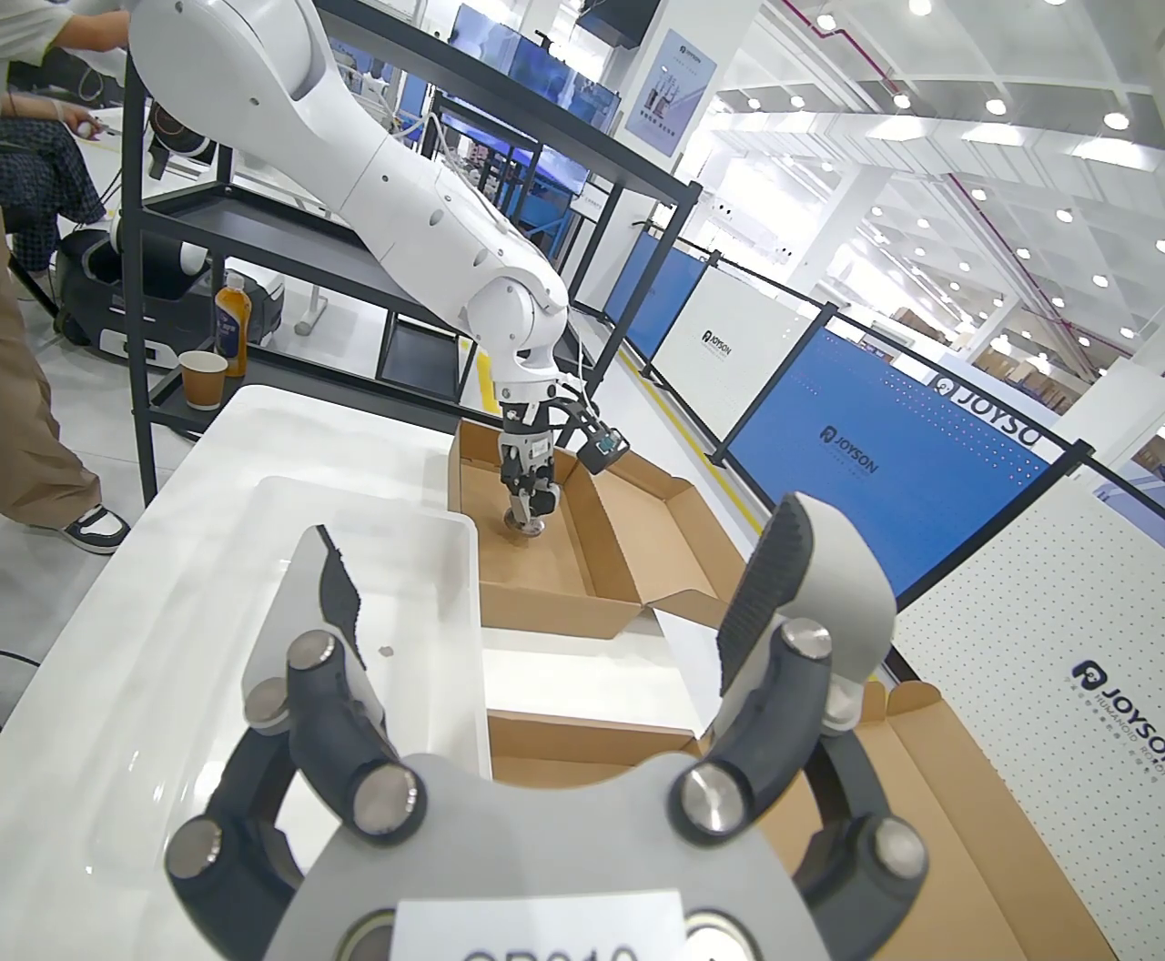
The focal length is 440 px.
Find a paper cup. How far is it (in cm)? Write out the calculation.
Position in the image: (204, 371)
Endpoints: (202, 351), (202, 409)
Size in pixels = 409 − 351 = 58 px
Real size ≈ 9.9 cm
Depth = focal length × real size ÷ size in pixels = 440 × 9.9 ÷ 58 = 75.1 cm
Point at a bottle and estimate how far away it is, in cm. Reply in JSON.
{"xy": [232, 305], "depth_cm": 73.5}
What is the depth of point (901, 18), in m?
2.679
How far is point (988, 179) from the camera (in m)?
3.561
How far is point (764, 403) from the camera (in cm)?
254.3
